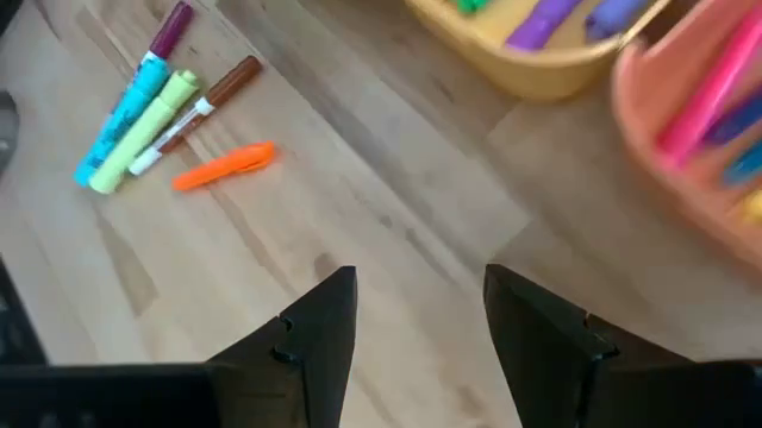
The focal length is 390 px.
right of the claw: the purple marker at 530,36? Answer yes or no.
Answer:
Yes.
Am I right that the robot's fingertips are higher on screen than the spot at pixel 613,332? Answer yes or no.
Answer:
Yes.
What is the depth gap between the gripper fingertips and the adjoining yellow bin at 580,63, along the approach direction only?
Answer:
The adjoining yellow bin at 580,63 is 42 mm ahead.
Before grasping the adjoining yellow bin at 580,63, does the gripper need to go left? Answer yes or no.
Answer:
No.
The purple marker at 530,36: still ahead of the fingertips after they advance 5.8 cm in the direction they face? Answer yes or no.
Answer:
Yes.
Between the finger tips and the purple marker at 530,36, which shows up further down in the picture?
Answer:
In the picture, the finger tips appear further down.
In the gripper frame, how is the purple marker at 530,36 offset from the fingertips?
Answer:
Shift 63 mm to the right, 72 mm up and 117 mm forward.
